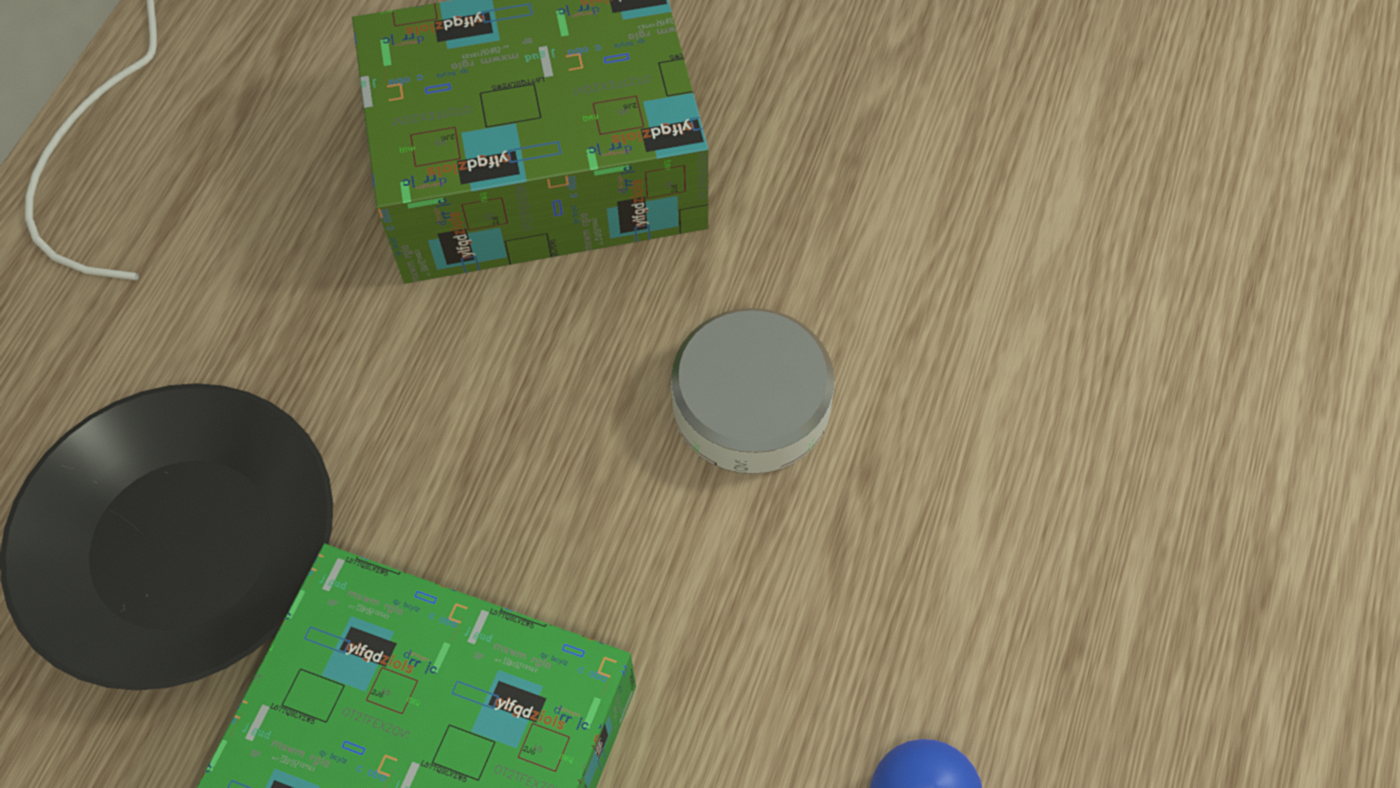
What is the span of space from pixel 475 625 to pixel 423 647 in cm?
2.5

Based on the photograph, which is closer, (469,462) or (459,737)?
(459,737)

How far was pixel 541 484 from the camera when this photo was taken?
0.743 metres

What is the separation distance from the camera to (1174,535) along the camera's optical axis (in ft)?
2.386

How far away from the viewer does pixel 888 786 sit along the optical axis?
24.68 inches

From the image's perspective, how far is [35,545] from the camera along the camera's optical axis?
0.711m

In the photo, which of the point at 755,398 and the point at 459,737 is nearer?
the point at 459,737

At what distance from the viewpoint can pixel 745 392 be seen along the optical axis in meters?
0.728

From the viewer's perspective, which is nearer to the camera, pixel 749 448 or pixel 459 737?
pixel 459 737

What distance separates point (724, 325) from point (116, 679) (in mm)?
346

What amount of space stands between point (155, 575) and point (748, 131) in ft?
1.364

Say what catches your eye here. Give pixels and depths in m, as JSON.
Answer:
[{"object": "can", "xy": [752, 390], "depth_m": 0.728}]

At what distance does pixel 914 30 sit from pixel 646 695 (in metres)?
0.451

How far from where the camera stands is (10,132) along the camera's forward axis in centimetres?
194.6

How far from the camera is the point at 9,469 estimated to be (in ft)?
2.457

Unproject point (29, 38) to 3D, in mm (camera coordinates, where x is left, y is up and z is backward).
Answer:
(960, 509, -2024)

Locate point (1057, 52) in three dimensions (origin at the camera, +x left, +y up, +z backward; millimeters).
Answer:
(-221, 212, -876)

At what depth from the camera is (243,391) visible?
2.437ft
